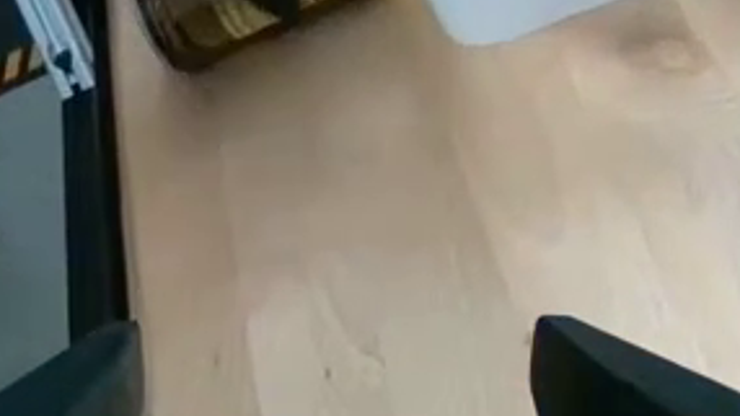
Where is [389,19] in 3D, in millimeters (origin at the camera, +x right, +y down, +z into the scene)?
(7, -81, 367)

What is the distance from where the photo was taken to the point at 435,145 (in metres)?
0.329

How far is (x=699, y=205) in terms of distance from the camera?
289 millimetres

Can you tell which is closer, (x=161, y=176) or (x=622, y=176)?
(x=622, y=176)

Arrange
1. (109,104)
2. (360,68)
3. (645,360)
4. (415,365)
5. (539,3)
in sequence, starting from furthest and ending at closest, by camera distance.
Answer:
1. (109,104)
2. (360,68)
3. (539,3)
4. (415,365)
5. (645,360)

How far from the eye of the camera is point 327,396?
0.292m

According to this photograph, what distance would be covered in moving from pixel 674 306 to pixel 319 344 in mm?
117

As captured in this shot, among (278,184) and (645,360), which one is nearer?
(645,360)

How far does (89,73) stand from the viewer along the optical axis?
0.401 metres

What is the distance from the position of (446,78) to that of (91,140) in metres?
0.164

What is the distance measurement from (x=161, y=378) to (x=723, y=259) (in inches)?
7.82

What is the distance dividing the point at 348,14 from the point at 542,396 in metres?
0.290

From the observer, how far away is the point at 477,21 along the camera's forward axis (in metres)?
0.328

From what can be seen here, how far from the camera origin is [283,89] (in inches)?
14.40

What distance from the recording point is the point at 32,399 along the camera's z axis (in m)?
0.076

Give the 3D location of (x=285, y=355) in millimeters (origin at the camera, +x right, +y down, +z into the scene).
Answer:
(-31, 54, 304)

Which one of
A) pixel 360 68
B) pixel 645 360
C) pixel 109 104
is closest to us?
pixel 645 360

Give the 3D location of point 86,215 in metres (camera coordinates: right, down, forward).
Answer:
(-0.125, 0.003, 0.357)

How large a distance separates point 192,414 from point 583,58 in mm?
198

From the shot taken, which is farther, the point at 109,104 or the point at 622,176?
the point at 109,104

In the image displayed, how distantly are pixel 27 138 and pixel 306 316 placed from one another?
138.1 cm

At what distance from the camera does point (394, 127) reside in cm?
33.9

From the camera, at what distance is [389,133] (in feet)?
1.109
